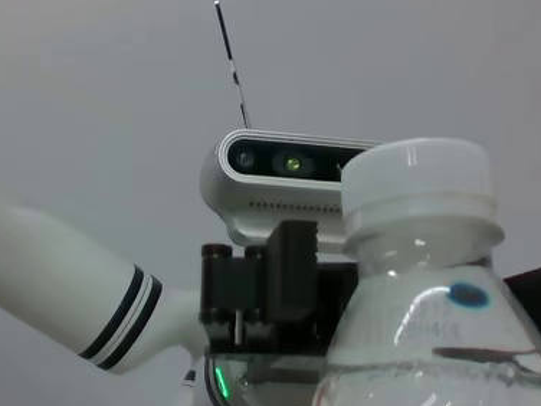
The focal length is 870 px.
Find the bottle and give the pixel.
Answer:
(442, 395)

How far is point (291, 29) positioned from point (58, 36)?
213 mm

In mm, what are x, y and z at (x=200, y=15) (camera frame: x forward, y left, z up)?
(812, 64, 172)

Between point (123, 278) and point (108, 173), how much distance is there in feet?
1.06

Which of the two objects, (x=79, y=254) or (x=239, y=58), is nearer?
(x=79, y=254)

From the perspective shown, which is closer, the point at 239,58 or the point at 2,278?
the point at 2,278

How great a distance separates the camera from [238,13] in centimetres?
81.5

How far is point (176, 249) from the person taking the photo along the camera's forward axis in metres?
0.82

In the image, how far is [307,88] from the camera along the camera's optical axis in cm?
82.5

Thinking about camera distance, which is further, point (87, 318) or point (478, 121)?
point (478, 121)

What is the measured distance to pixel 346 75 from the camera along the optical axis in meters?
0.83

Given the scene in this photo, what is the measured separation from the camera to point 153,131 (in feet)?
2.67

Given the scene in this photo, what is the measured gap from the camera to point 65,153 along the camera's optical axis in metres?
0.81

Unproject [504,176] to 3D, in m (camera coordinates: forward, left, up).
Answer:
(0.843, -0.221, 0.025)

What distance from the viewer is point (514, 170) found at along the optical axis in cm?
84.3

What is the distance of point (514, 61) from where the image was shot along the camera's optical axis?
83.8 centimetres

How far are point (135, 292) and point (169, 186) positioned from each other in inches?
12.70

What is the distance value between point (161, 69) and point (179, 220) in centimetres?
14.1
